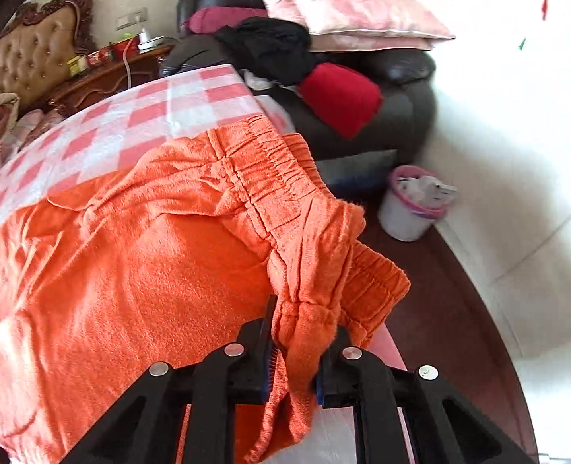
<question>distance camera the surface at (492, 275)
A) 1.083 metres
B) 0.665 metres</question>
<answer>B</answer>
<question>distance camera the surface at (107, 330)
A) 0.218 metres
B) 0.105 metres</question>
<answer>B</answer>
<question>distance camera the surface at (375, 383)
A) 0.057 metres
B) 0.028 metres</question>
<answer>A</answer>
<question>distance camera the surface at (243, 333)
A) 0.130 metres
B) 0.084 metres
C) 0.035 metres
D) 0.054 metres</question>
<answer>B</answer>
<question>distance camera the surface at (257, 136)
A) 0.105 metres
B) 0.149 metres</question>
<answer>B</answer>
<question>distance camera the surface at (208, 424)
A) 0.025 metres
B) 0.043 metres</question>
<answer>B</answer>
